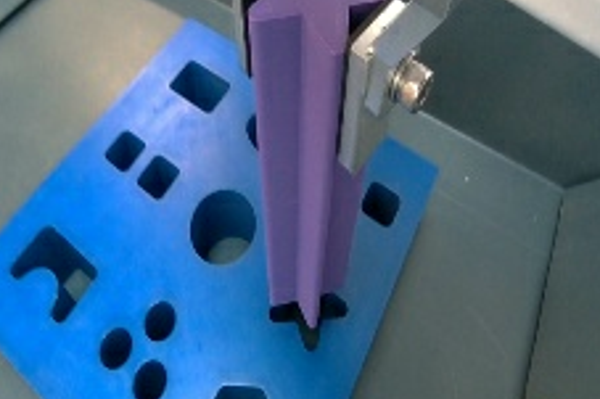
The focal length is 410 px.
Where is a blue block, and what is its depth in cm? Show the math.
Pixel: (157, 202)
Edges: (37, 189), (354, 380)
Size in pixels = √((354 − 37)² + (380 − 189)²) = 370 px
Real size ≈ 22.8 cm
Depth = focal length × real size / size in pixels = 410 × 22.8 / 370 = 25.3 cm
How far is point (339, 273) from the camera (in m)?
0.196
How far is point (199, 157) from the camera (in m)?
0.293
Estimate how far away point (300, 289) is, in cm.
20.0
